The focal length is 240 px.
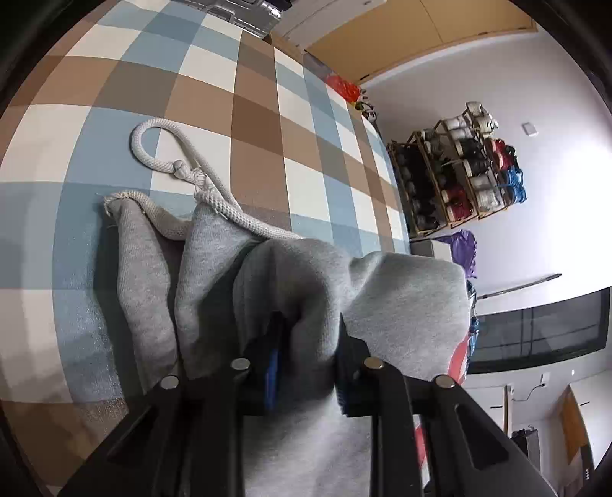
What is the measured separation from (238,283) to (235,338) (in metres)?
0.031

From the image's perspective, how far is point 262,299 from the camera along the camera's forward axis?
112 millimetres

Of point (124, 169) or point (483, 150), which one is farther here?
point (483, 150)

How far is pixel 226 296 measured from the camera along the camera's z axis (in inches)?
4.48

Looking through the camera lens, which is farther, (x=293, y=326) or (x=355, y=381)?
(x=293, y=326)

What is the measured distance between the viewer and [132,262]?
0.088 m

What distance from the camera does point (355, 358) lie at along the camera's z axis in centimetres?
8.3

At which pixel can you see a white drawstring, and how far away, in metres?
(180, 168), 0.126 metres

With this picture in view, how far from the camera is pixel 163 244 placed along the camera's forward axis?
0.353 ft

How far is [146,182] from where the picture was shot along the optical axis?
0.368 ft

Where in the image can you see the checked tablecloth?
[237, 115]

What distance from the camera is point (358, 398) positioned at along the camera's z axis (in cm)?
6.9

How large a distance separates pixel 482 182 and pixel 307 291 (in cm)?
127.0

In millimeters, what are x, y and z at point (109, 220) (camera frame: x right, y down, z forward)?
(-106, -23, 93)

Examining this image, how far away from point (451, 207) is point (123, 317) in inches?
52.26

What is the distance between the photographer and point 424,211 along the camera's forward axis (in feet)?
3.928

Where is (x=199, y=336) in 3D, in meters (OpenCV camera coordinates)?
(-0.054, 0.037, 0.107)

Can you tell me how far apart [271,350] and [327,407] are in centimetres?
3.6

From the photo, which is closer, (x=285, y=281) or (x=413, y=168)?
(x=285, y=281)
